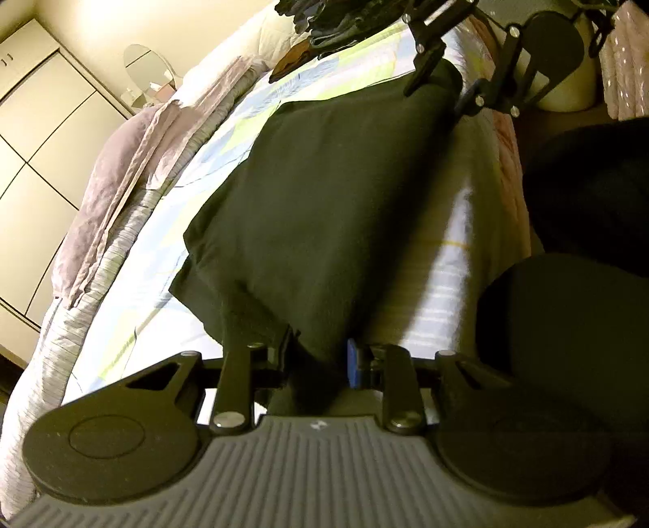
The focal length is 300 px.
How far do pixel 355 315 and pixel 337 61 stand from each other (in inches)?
25.10

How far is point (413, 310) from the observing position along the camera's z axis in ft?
0.547

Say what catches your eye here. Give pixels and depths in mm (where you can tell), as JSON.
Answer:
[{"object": "checked bed sheet", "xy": [134, 308], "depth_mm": 461}, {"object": "round mirror", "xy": [148, 70]}, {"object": "dark garment", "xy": [336, 195], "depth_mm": 202}]

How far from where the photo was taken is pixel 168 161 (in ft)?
2.720

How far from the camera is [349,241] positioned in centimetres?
17.2

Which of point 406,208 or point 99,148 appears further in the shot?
point 99,148

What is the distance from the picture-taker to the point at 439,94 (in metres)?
0.195

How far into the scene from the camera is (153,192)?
80.2 cm

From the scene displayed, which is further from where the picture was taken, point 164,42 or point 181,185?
point 164,42

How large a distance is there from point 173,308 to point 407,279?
30.5 cm

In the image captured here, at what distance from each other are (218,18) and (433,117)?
1.626 metres

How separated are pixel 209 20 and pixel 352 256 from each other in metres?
1.720

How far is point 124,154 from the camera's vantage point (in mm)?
755

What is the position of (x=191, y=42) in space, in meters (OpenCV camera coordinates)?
(-0.755, -1.242, 1.268)

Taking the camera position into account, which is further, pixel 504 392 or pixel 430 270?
pixel 430 270

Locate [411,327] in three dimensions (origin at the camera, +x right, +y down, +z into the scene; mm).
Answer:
(49, 38, 162)

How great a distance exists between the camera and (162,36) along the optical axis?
123.4cm

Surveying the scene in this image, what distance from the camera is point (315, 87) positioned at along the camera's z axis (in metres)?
0.554
